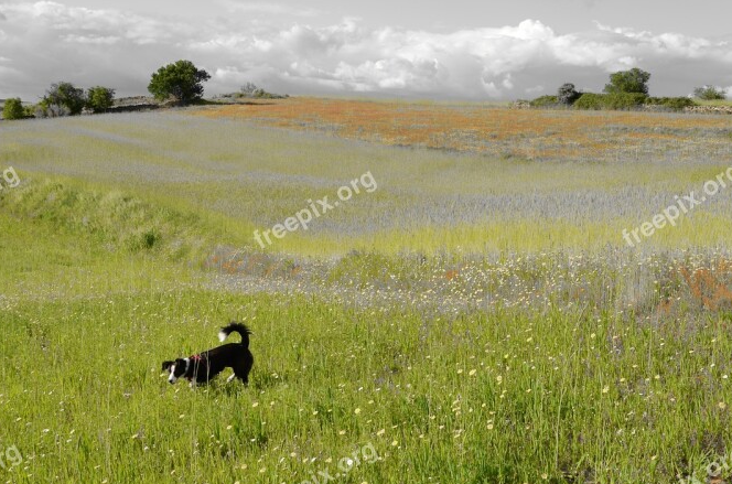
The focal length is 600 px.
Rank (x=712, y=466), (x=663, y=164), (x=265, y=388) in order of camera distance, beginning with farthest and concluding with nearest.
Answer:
(x=663, y=164)
(x=265, y=388)
(x=712, y=466)

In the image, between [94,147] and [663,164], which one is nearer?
[663,164]

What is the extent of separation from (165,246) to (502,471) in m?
20.4

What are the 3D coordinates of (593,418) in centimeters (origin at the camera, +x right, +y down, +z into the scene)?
(190, 148, 509)

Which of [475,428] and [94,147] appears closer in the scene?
[475,428]

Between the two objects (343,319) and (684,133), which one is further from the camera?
(684,133)

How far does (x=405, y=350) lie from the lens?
8.09 meters

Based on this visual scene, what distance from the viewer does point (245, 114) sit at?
251 ft

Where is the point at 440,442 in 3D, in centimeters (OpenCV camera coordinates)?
(59, 159, 477)

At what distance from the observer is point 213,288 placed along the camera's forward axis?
14.7 meters

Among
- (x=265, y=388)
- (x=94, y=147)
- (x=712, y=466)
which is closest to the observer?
(x=712, y=466)

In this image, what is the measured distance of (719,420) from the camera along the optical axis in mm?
4845

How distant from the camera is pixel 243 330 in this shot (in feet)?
23.4

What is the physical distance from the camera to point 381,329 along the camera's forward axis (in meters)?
8.97

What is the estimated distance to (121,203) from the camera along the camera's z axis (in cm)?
2630

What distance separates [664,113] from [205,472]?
71.5 meters

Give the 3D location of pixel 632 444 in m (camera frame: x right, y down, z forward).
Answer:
(1.93, 1.47, 4.41)

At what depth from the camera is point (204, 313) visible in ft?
38.2

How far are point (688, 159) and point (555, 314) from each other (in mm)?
31861

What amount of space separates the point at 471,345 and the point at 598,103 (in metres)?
78.7

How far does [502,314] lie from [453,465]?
4772 mm

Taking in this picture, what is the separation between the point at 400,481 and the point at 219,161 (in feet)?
137

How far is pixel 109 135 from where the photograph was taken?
5331 centimetres
